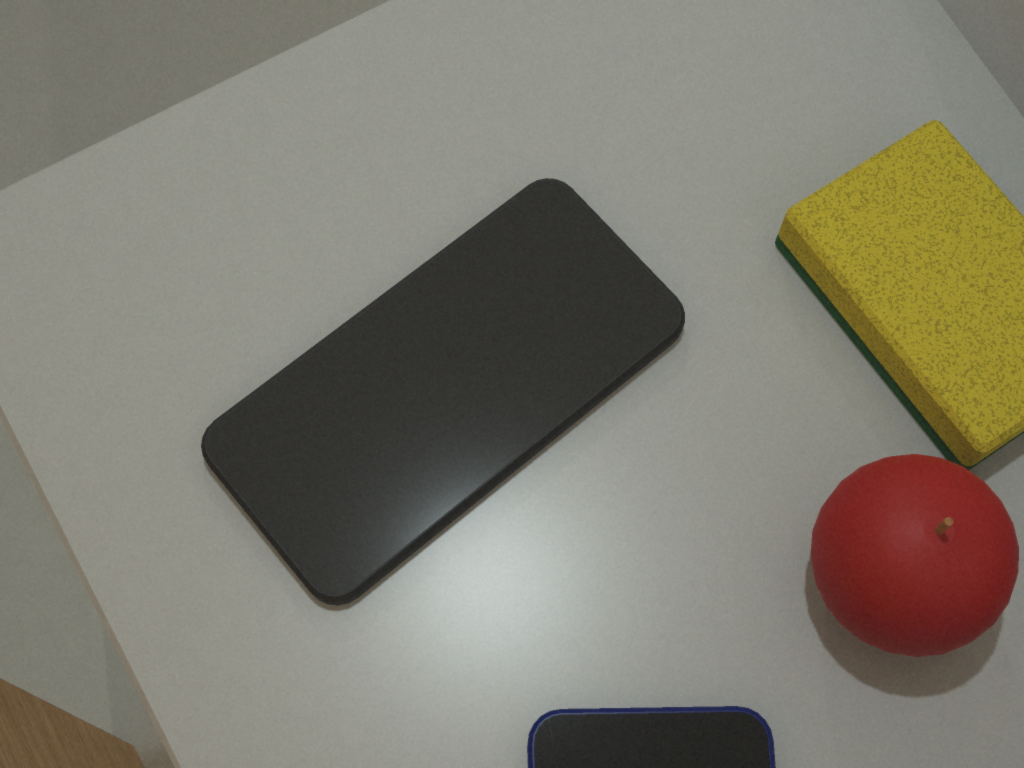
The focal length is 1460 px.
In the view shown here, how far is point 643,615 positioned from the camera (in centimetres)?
47.0

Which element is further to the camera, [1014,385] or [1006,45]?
[1006,45]

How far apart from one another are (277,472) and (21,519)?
1056 mm

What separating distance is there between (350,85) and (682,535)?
0.206 meters

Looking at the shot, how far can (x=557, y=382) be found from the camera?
0.489 m

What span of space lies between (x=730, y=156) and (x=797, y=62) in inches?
1.90

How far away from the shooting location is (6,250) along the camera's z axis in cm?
51.4

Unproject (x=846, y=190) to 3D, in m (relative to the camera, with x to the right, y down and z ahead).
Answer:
(0.114, -0.066, 0.497)

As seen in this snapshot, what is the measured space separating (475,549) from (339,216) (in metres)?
0.131

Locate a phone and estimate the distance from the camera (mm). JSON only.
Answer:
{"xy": [441, 389], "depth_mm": 488}

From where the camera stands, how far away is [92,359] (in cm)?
50.0

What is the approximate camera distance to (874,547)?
425 millimetres

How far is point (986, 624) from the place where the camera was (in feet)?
1.413

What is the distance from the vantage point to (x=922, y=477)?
43.2cm

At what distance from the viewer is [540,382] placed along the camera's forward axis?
489 mm

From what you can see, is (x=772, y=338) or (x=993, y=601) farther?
(x=772, y=338)

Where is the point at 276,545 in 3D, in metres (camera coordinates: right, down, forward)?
(-0.076, 0.052, 0.470)

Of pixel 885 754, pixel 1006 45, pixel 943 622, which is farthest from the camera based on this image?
pixel 1006 45
